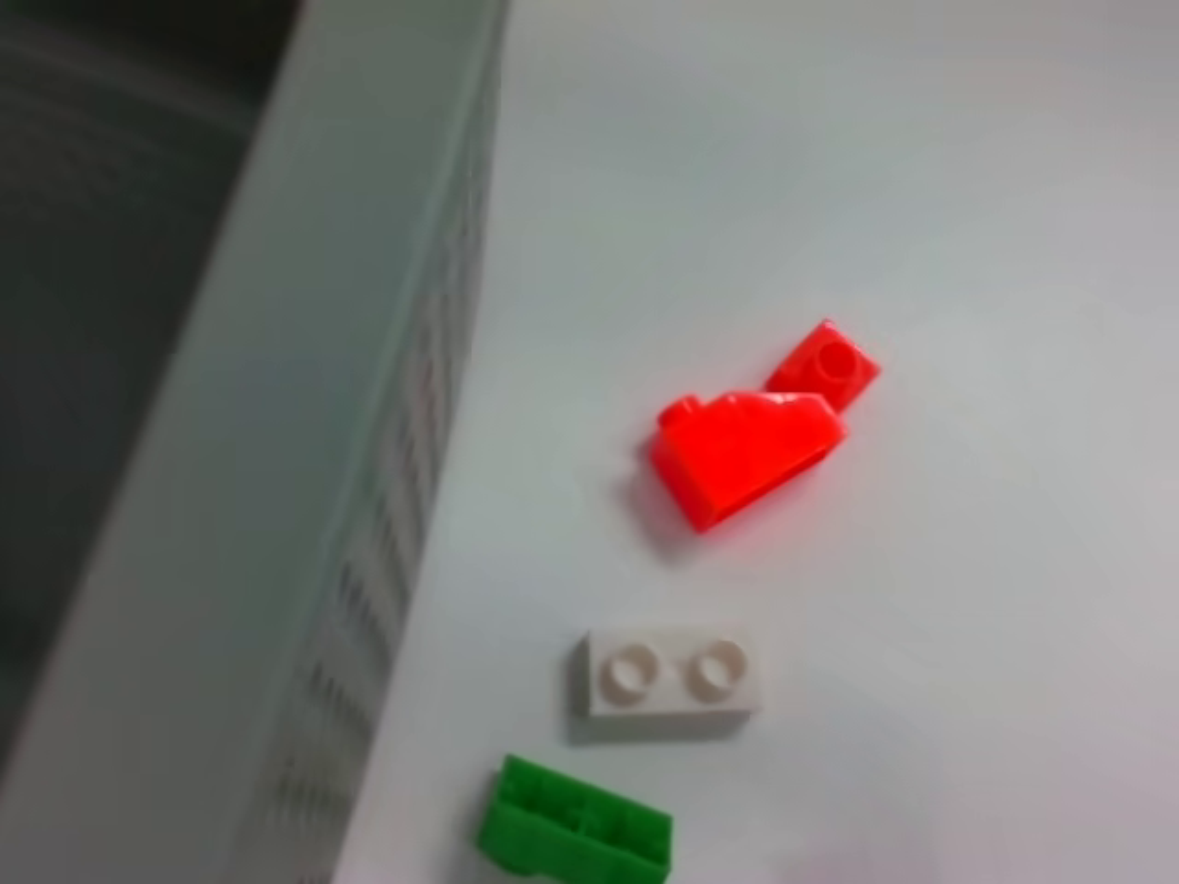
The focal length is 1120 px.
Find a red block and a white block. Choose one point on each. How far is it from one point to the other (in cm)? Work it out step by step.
Red block: pixel (723, 452), depth ≈ 21.2 cm
White block: pixel (673, 671), depth ≈ 20.1 cm
Gap across the image ≈ 4.1 cm
Depth gap = 21.2 - 20.1 = 1.1 cm
Straight-line distance = sqrt(gap across the image^2 + depth gap^2) = sqrt(4.1^2 + 1.1^2) = 4.2 cm
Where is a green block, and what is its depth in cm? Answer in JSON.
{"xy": [559, 827], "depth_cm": 18.9}
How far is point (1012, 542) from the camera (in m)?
0.23
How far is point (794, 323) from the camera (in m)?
0.24
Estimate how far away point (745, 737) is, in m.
0.21
